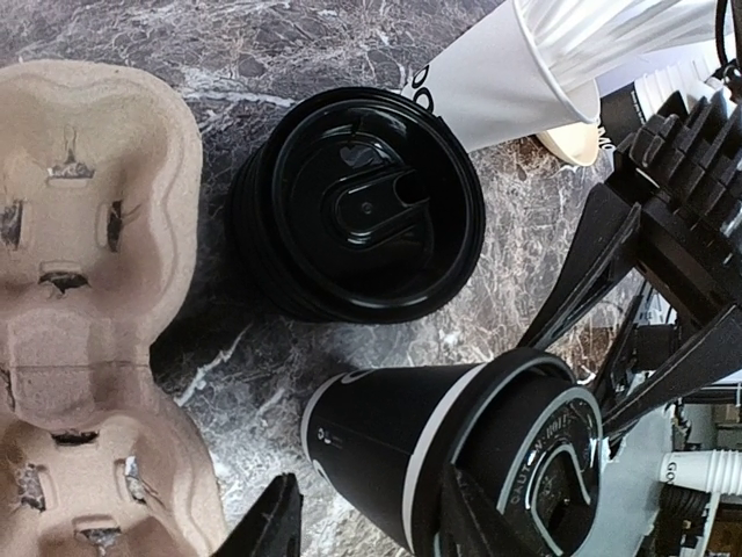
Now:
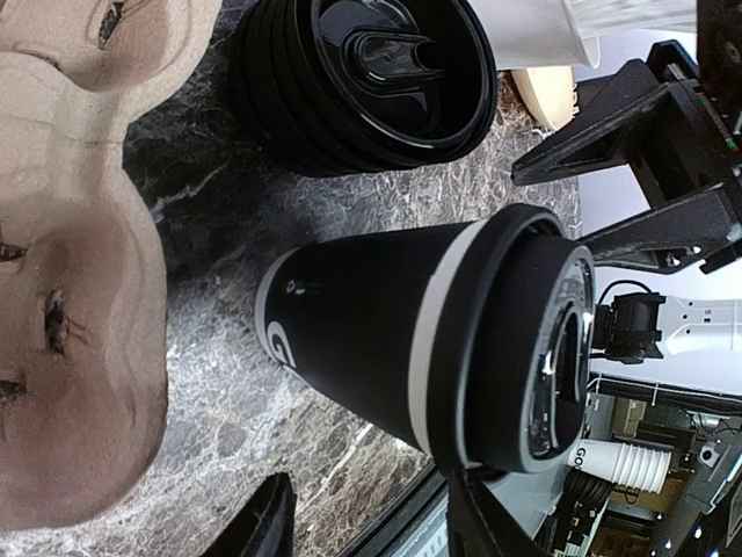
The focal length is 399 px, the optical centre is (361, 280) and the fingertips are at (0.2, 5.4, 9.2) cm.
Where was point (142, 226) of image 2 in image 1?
[181, 426]
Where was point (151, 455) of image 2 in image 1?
out of view
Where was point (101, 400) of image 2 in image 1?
[179, 541]
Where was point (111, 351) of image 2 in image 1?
[179, 514]
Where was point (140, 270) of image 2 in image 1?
[189, 457]
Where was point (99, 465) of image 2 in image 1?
out of view
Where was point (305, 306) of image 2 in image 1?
[333, 454]
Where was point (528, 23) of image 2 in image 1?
[502, 112]
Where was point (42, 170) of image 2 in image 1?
[93, 400]
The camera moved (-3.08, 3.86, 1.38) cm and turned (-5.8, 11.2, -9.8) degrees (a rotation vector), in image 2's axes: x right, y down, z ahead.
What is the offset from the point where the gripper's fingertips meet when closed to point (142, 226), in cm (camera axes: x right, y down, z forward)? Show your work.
In image 1: (181, 426)
Lens distortion: too large to triangulate
Estimated depth ≈ 9.3 cm
Right of the camera ≈ -5.7 cm
Down from the camera ≈ -1.4 cm
From the fingertips = (right, down, depth) − fingertips = (-5.7, -1.4, 9.3) − (0.2, 5.4, 9.2) = (-5.9, -6.8, 0.1) cm
Between the fingers? no
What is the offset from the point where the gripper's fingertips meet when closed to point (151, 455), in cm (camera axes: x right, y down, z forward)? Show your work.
In image 1: out of view, so can't triangulate
Estimated depth ≈ 9.7 cm
Right of the camera ≈ -6.1 cm
Down from the camera ≈ 5.1 cm
From the fingertips = (right, down, depth) − fingertips = (-6.1, 5.1, 9.7) − (0.2, 5.4, 9.2) = (-6.3, -0.3, 0.5) cm
Between the fingers? no
